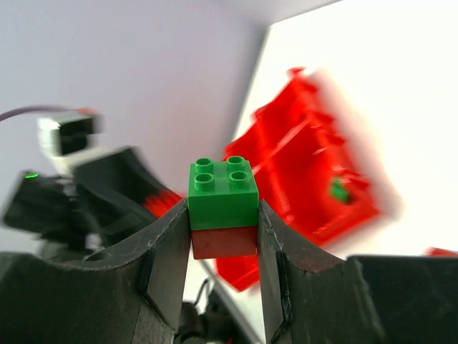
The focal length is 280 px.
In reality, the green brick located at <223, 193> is 1.2 in wide.
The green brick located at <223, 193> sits 5.0 in from the camera.
